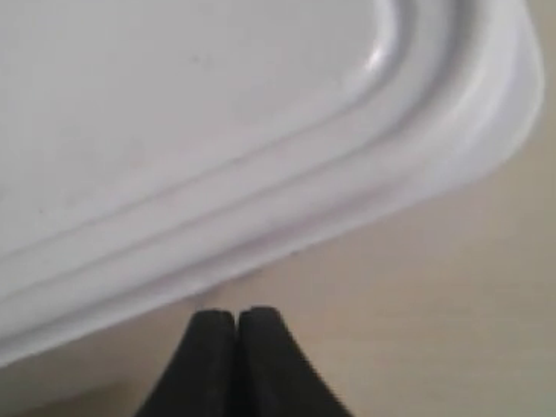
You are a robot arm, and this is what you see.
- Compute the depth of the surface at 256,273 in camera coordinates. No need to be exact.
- 16cm
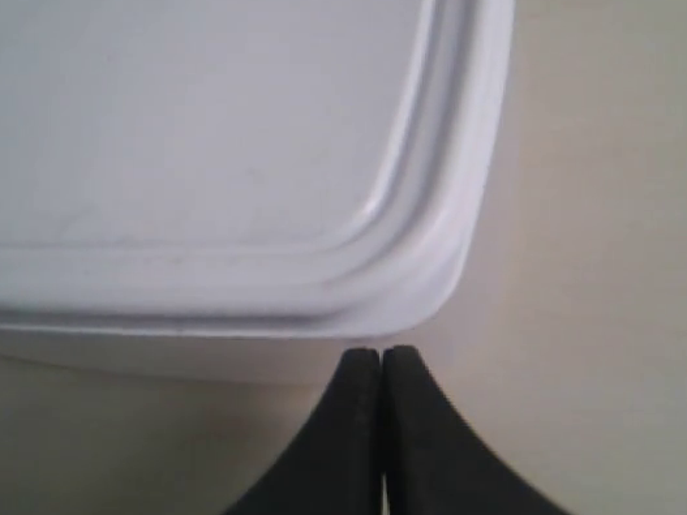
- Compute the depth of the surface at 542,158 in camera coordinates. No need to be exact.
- 17cm
